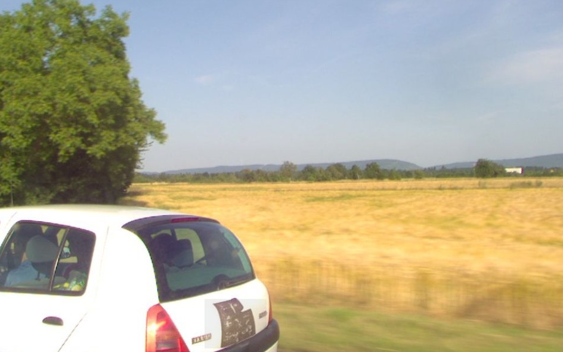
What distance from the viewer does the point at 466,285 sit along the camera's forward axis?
8978 mm

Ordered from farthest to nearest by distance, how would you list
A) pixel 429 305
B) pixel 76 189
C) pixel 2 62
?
pixel 76 189 > pixel 2 62 > pixel 429 305

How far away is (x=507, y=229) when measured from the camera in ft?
67.0

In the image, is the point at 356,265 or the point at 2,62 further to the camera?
the point at 2,62

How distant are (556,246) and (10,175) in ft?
74.9

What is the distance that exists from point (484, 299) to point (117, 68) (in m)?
20.2

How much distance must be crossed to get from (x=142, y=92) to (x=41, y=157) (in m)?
8.06

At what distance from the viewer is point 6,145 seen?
29614mm

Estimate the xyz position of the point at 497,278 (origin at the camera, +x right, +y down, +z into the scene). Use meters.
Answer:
(2.99, 1.40, 8.76)

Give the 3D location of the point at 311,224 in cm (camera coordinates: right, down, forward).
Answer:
(106, 174, 2245)

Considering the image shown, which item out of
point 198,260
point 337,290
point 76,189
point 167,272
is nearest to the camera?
point 198,260

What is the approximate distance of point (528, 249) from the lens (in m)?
14.9

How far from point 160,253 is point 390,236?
13020 mm

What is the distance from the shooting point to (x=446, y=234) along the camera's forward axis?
1812 centimetres

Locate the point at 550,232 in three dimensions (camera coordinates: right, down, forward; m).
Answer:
(8.23, 1.72, 19.65)

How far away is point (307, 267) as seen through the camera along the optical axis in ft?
30.9

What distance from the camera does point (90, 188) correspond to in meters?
36.0

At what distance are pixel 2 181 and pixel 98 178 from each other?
7.21 meters

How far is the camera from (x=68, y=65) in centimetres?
2614

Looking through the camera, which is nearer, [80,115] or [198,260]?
[198,260]

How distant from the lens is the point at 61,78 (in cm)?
2524

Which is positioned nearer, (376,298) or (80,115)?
(376,298)

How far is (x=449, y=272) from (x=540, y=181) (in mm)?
69244
